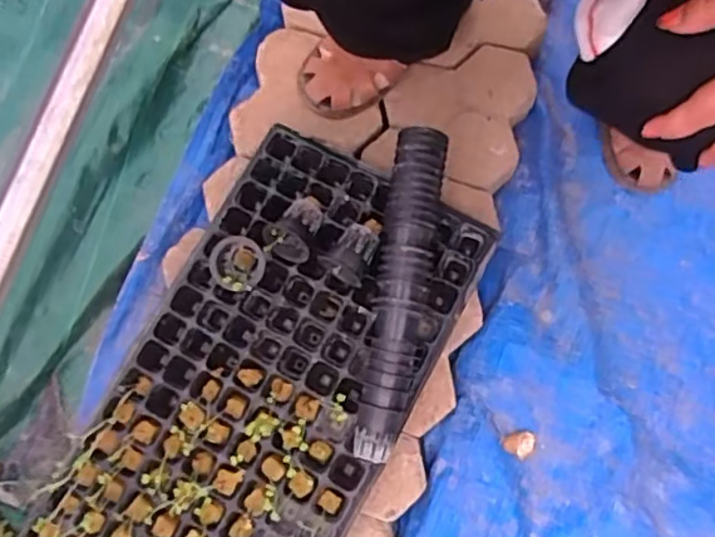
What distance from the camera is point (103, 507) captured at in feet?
2.31

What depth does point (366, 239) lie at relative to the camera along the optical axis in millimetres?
721

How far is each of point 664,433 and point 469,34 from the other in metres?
0.51

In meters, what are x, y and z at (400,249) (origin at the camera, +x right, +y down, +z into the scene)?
(0.042, -0.020, 0.703)

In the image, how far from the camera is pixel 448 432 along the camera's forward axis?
2.534 ft

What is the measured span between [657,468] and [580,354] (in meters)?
0.15

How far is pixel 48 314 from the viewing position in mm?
823

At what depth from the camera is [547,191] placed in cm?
83.8

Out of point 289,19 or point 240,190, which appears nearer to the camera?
point 240,190

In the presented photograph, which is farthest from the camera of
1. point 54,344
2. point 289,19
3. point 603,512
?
point 289,19

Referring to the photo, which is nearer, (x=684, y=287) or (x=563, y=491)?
(x=563, y=491)

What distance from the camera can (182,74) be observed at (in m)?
0.87

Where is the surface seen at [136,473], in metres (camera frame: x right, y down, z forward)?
(-0.220, 0.202, 0.719)

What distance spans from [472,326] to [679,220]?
0.29 m

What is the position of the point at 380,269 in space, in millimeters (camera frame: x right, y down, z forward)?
(22, 0, 702)

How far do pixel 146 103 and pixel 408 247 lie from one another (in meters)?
0.38

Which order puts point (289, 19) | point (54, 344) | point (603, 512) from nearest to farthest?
point (603, 512) → point (54, 344) → point (289, 19)

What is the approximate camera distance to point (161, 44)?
859mm

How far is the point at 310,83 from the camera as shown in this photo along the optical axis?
81.3 cm

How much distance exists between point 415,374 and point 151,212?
38.4 centimetres

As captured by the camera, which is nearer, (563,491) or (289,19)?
(563,491)

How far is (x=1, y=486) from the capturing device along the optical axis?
804 millimetres

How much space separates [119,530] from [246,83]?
537 millimetres
